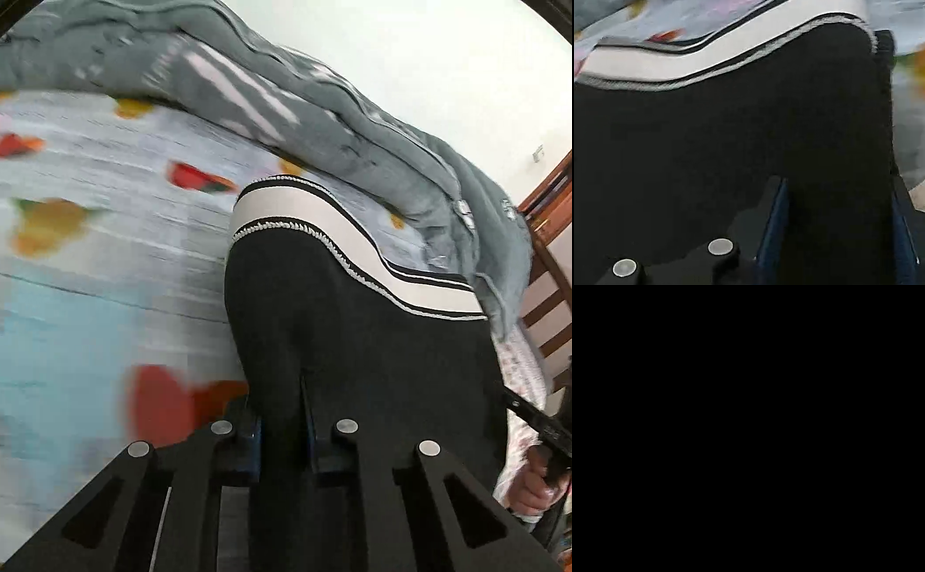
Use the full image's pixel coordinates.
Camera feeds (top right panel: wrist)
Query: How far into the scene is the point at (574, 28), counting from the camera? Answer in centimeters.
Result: 70.4 cm
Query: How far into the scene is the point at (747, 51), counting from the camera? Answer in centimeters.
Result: 17.1 cm
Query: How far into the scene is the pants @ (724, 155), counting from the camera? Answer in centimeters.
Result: 14.3 cm
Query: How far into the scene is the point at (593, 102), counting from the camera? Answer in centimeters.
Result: 27.3 cm
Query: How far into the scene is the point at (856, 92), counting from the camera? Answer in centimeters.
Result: 11.8 cm
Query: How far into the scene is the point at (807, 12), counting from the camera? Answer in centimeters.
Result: 15.4 cm
